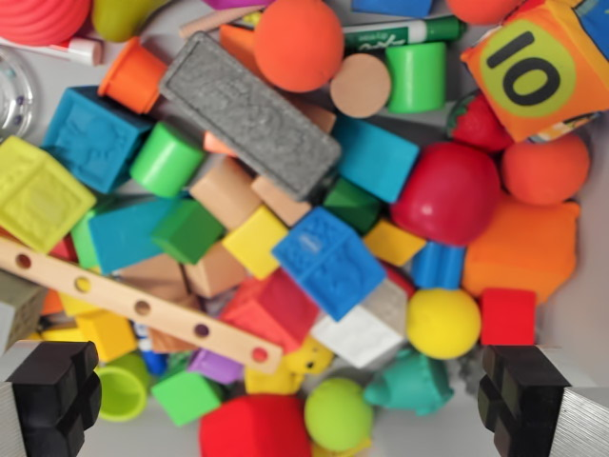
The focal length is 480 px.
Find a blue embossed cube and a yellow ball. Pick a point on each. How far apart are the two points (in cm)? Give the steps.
Blue embossed cube: at (324, 256), depth ≈ 34.0 cm
Yellow ball: at (442, 318), depth ≈ 39.5 cm
Difference across the image ≈ 11.2 cm
Depth difference = 39.5 − 34.0 = 5.5 cm
Total distance = √(difference across the image² + depth difference²) = √(11.2² + 5.5²) = 12.5 cm
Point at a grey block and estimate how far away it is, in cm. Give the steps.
Position in the image: (216, 90)
Opposite edges: (176, 58), (322, 178)
Apparent size = √((322 − 176)² + (178 − 58)²) = 189 px
Physical size ≈ 13.1 cm
Distance = focal length × physical size ÷ apparent size = 480 × 13.1 ÷ 189 = 33.3 cm
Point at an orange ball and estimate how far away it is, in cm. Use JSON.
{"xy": [544, 173], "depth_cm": 35.0}
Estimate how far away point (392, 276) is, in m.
0.422
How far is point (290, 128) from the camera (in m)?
0.334
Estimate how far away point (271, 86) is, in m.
0.362
